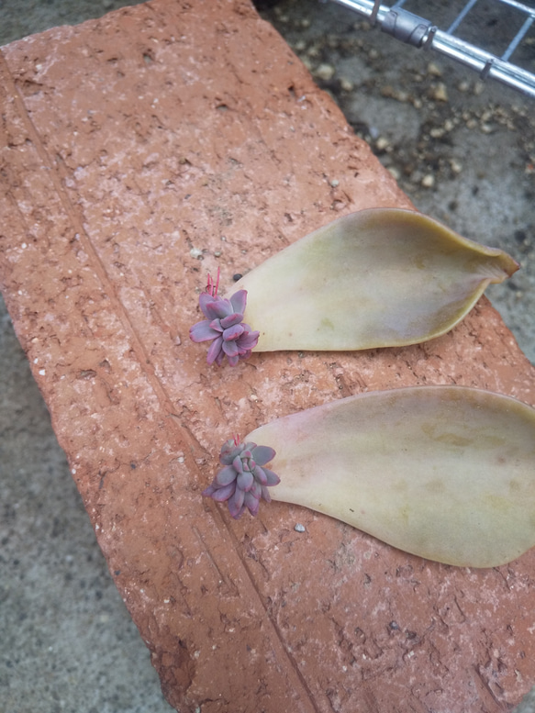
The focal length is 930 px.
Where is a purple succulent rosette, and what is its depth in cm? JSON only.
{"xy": [224, 326], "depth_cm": 23.5}
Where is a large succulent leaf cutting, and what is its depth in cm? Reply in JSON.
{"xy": [370, 283], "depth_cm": 24.9}
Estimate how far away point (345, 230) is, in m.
0.248
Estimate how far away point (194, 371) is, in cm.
24.4
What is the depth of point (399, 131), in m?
0.334
